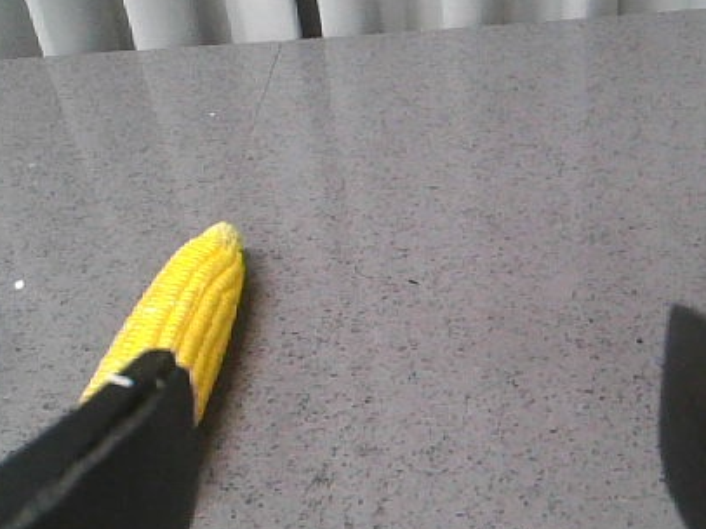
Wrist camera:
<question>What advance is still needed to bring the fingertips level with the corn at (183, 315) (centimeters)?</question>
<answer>Estimated 25 centimeters.</answer>
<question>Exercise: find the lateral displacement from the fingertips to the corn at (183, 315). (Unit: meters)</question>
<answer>About 0.11 meters left.</answer>
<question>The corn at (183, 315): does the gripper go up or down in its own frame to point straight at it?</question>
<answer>It's down in the gripper's frame.</answer>
